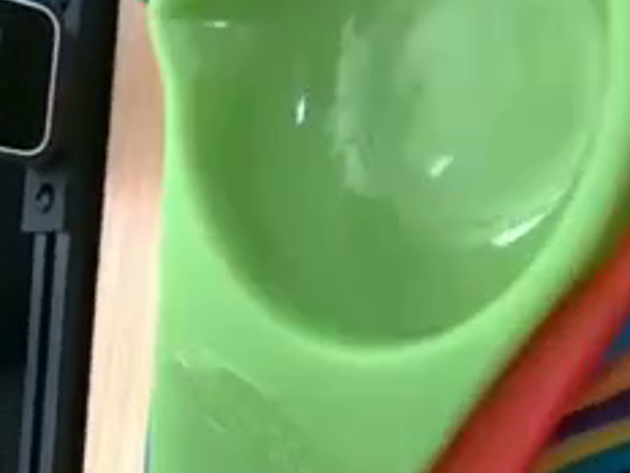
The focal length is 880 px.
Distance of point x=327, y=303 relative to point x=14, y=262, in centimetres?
49.8 cm
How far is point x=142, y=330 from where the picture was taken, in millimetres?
216 mm
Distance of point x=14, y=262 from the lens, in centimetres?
54.3 cm
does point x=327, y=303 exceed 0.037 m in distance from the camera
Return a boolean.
true
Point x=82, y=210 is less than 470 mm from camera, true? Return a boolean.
true
